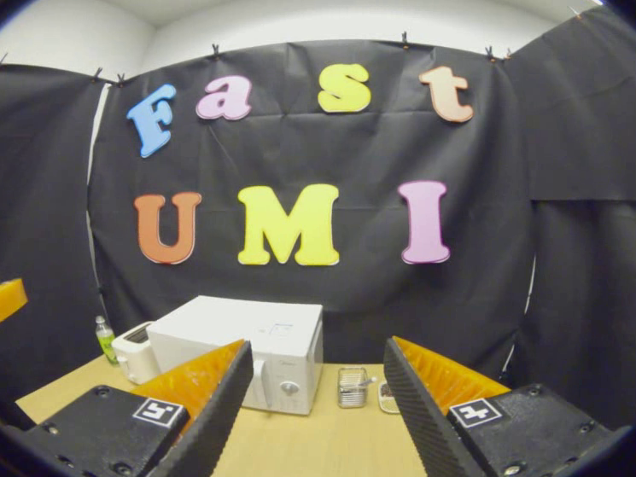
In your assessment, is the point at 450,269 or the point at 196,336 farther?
the point at 450,269

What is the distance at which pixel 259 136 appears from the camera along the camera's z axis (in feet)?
2.929

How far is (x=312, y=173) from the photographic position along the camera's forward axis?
0.897 m

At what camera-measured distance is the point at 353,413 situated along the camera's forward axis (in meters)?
0.548

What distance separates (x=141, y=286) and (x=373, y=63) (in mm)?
1292

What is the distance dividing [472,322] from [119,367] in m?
1.249

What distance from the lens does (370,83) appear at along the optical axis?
0.840 metres

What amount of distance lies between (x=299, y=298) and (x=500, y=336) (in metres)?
0.834

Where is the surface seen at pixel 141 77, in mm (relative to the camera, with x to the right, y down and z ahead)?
(-754, -794, 794)

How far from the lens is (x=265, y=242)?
935 millimetres

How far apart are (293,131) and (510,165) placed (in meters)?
0.809

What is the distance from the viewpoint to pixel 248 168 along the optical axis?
0.907 meters

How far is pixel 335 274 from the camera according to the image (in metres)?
0.909

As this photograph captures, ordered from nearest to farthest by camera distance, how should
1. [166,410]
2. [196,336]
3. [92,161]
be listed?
1. [166,410]
2. [196,336]
3. [92,161]

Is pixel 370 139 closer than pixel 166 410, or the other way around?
pixel 166 410

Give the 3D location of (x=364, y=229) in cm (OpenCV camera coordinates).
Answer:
(15.2, -3.2, 89.2)

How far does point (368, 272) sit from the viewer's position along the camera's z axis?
2.936 ft

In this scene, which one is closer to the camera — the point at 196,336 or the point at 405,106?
the point at 196,336

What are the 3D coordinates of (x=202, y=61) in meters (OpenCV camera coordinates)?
(-0.492, -0.874, 0.874)

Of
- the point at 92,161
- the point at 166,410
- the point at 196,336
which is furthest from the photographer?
the point at 92,161

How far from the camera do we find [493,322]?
2.809 ft

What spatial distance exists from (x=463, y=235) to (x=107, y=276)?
135.9cm

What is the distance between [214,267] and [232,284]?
9.5cm
